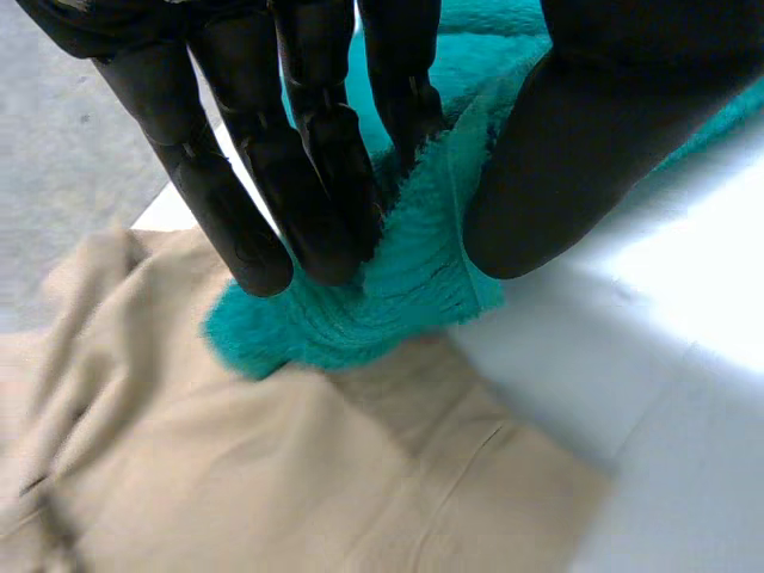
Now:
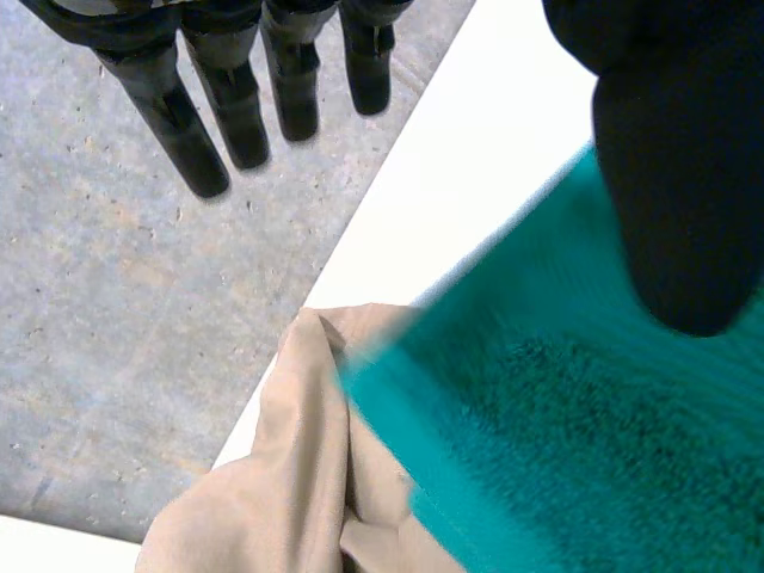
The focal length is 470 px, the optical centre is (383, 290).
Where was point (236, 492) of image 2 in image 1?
[1, 358]
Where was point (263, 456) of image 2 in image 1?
[33, 332]
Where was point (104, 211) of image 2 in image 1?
out of view
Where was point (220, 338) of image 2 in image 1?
[36, 243]
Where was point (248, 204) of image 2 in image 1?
[84, 119]
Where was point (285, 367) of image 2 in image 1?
[71, 263]
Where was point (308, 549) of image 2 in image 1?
[52, 399]
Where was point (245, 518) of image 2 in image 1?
[4, 377]
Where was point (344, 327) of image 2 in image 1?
[152, 248]
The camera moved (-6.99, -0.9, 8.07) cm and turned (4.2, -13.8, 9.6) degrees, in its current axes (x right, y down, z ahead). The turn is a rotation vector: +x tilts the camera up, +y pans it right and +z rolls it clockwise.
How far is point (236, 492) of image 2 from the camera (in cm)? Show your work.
Same point in image 1: (1, 358)
Lens distortion: small
With the camera's turn undone = (1, 358) rotated by (-4.2, 13.8, -9.6) degrees = (172, 428)
Disparity in x = 172 - 236 = -64 px
Pixels from centre = 172 - 383 = -211 px
Depth = (focal length * move right - pixels from centre * move ahead) / disparity = (470 * (-6.99) - (-211) * 8.07) / (-64) = (-3285.3 - (-1702.77)) / (-64) = -1582.53 / (-64) = 24.7 cm
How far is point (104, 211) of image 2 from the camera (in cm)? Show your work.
Same point in image 1: out of view, so can't triangulate
Depth by eye ~ 41.9 cm
